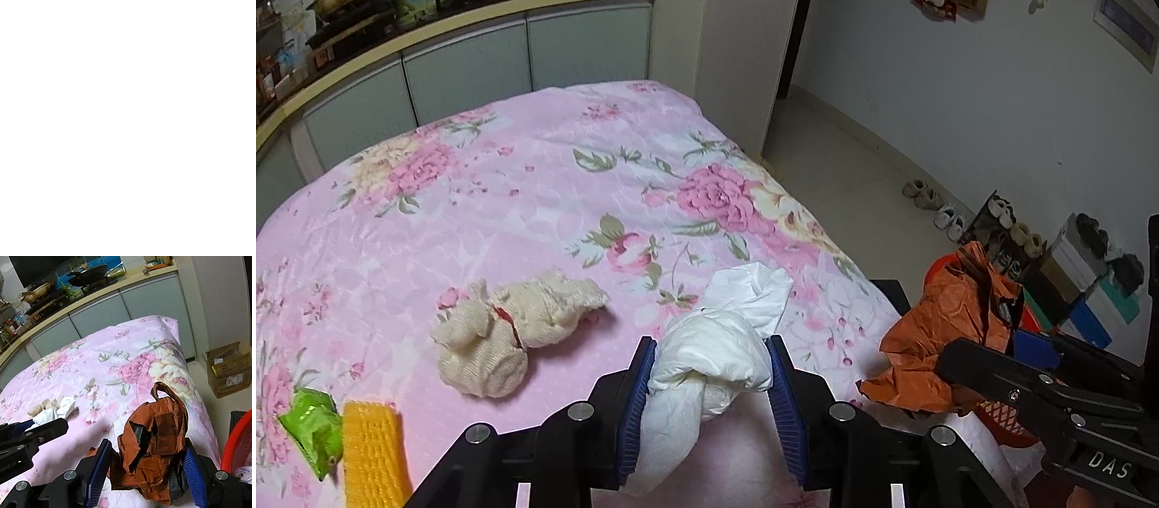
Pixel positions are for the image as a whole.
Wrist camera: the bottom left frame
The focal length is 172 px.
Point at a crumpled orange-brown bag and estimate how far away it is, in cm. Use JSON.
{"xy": [155, 441], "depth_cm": 10.0}
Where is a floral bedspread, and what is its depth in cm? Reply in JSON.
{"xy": [97, 374], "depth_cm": 32.1}
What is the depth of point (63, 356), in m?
0.467
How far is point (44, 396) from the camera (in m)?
0.354
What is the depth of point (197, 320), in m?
0.942
